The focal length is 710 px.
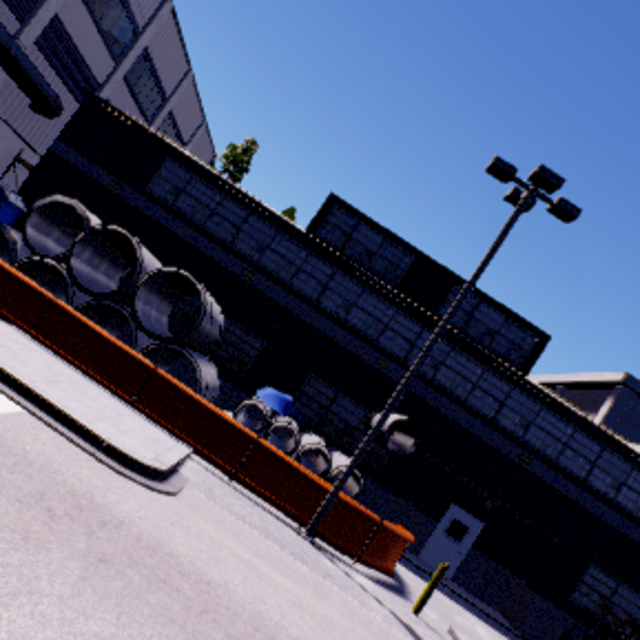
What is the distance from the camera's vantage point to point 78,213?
71.8ft

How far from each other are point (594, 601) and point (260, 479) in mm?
15655

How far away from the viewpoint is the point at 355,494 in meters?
20.0

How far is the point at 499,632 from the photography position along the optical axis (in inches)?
911

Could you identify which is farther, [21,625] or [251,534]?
[251,534]

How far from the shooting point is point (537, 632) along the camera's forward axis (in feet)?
84.2

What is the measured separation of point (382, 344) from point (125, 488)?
1639cm

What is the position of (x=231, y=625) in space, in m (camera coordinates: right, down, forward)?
(-1.09, 3.67, 8.51)

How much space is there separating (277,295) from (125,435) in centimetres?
1343

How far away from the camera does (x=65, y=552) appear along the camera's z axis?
732 cm

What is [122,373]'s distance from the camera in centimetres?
1691

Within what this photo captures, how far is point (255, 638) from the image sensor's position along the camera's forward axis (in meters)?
8.64

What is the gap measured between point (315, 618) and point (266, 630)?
218 cm

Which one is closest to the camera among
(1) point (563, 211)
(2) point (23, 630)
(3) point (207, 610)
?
(2) point (23, 630)

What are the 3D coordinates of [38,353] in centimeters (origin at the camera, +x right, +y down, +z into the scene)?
(-636, 74, 1556)

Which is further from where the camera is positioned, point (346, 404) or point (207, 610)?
point (346, 404)

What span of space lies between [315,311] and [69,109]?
15.7m

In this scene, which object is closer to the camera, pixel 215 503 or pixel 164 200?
pixel 215 503

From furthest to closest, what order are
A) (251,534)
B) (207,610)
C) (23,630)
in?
(251,534) > (207,610) > (23,630)

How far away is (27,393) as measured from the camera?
11.9 metres

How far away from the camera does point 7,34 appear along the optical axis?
2238 centimetres

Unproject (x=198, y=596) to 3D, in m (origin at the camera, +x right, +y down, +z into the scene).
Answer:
(-1.53, 3.40, 8.68)

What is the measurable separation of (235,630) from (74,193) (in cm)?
2132
